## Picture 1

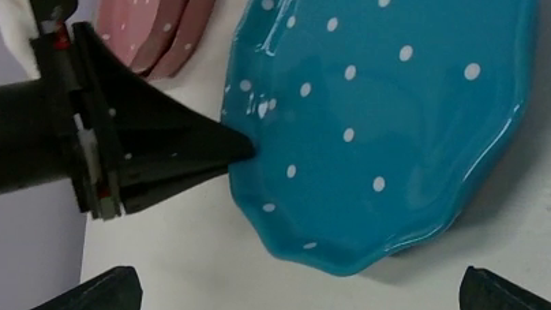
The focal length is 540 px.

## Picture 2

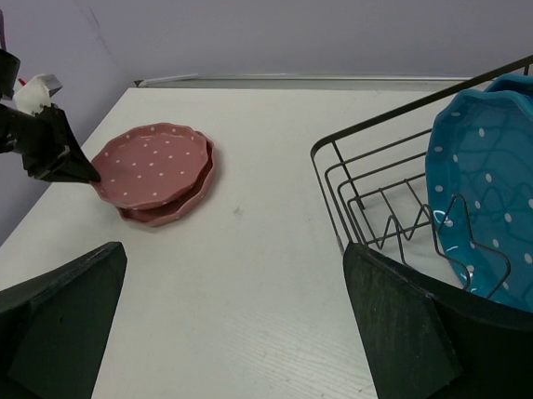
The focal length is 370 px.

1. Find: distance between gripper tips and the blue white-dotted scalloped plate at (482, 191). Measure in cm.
26cm
